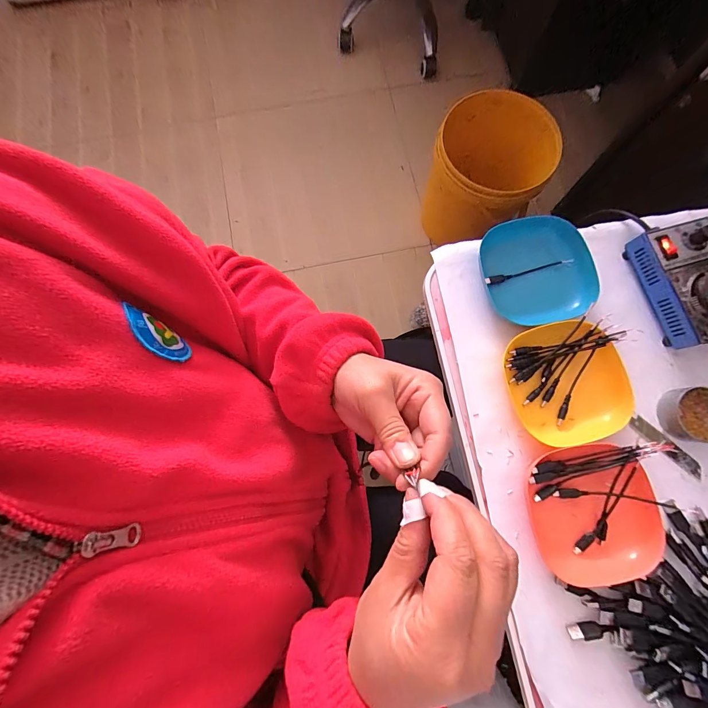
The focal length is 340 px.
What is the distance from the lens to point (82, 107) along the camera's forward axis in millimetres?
1207

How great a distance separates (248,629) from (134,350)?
19.4 cm

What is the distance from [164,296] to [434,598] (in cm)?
24.5

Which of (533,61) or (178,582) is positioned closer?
(178,582)

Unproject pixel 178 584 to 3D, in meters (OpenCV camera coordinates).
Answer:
(-0.094, 0.124, 0.180)

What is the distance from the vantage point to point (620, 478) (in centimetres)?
37.2

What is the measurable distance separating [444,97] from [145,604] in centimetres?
160.0

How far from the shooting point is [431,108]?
4.316 ft

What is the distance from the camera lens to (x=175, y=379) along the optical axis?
219mm

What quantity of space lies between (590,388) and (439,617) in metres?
0.360

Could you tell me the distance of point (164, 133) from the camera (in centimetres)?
119.6

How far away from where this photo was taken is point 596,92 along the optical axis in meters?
1.148

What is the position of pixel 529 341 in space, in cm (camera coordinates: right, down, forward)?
(21.5, -1.6, 41.0)

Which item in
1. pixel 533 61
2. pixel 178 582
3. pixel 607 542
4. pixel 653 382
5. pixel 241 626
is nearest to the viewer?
pixel 178 582

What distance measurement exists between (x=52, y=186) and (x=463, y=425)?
419mm

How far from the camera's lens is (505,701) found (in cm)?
42.6

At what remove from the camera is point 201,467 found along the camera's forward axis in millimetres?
207

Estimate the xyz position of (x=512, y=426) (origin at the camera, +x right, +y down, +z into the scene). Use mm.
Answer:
(193, 89, 409)

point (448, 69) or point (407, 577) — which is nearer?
point (407, 577)

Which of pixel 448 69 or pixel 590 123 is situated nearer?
pixel 590 123

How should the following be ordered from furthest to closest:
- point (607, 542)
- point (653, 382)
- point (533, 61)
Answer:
point (533, 61) > point (653, 382) > point (607, 542)

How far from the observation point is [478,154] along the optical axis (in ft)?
2.994

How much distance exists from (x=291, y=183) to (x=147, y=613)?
125.7 centimetres
